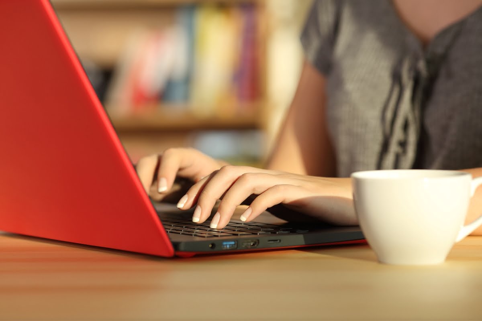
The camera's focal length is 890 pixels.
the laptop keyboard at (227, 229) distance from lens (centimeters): 69.6
